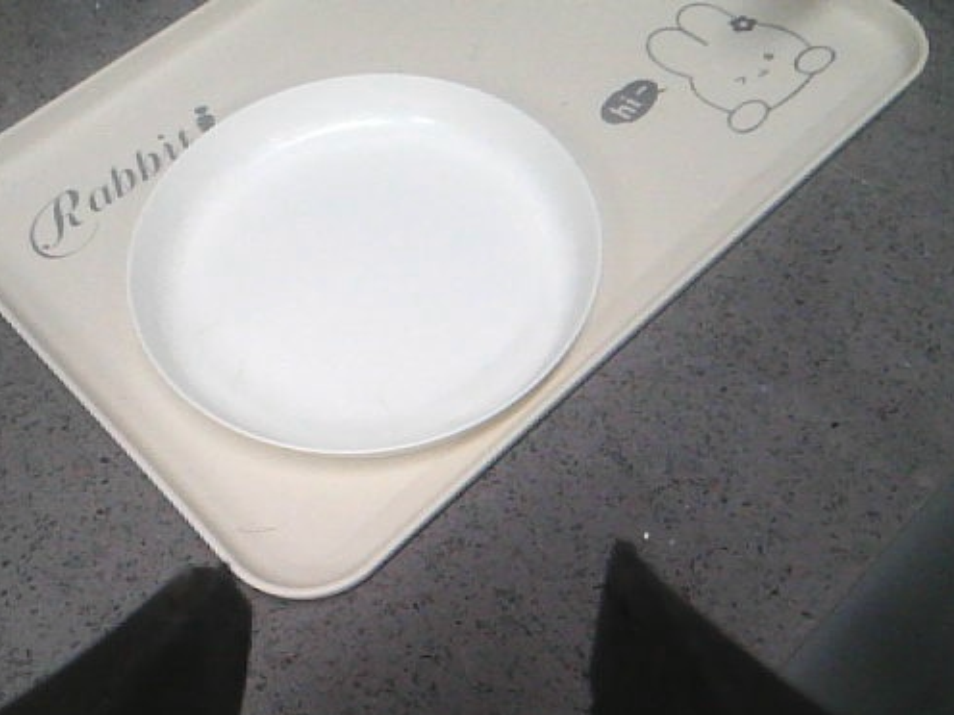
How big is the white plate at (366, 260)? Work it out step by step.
Physical span ≈ 18.3 cm
Edge pixels: (129, 264), (599, 264)
Span in the image = 599 − 129 = 470 px
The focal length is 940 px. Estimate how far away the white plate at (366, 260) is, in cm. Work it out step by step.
Depth = focal length × physical span ÷ span in the image = 940 × 18.3 ÷ 470 = 36.6 cm
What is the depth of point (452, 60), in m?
0.442
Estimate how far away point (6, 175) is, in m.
0.423
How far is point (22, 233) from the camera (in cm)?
40.7
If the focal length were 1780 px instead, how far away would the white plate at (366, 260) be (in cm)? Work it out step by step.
Depth = focal length × physical span ÷ span in the image = 1780 × 18.3 ÷ 470 = 69.3 cm
